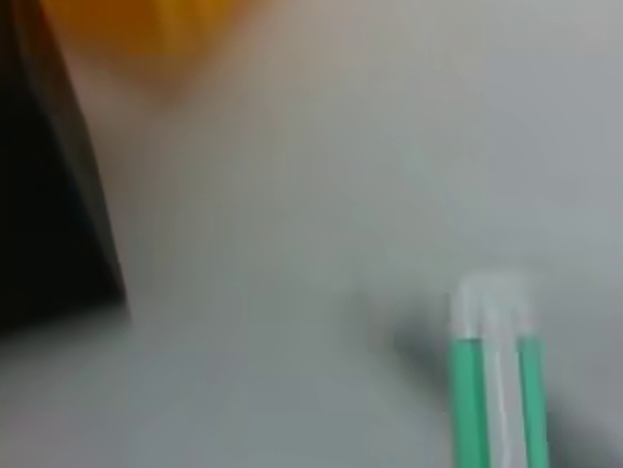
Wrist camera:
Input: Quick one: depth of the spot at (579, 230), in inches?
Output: 12.9
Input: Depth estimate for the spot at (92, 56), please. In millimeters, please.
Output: 368
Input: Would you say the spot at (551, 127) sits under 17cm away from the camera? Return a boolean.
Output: false
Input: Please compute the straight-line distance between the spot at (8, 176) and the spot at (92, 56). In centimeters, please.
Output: 10.8
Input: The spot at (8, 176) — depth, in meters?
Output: 0.269
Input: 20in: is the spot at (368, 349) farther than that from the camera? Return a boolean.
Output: false
